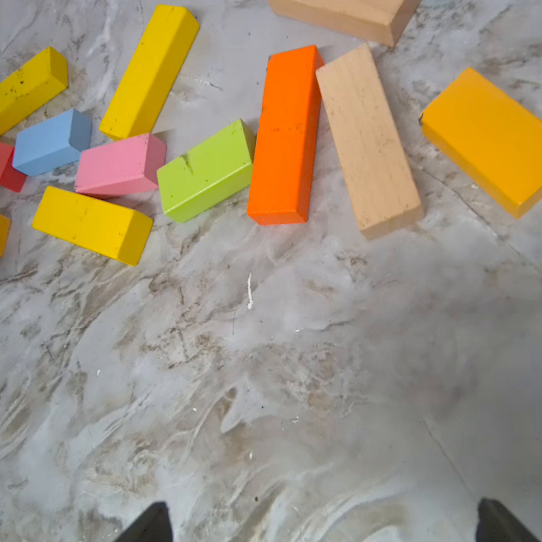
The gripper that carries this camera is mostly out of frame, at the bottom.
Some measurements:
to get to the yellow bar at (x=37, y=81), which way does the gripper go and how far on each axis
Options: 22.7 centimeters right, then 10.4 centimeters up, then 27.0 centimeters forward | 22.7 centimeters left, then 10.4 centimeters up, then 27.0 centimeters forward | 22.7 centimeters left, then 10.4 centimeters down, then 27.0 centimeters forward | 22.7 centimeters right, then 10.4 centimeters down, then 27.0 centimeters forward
22.7 centimeters left, then 10.4 centimeters up, then 27.0 centimeters forward
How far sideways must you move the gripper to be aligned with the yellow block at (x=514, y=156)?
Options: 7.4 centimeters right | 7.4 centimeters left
7.4 centimeters right
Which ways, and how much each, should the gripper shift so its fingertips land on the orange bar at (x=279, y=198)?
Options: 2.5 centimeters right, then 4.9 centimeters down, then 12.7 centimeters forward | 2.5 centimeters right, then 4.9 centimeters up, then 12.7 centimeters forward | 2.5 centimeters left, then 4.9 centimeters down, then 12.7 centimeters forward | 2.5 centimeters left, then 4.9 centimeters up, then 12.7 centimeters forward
2.5 centimeters left, then 4.9 centimeters up, then 12.7 centimeters forward
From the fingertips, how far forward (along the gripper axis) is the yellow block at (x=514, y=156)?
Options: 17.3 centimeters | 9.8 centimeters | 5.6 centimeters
9.8 centimeters
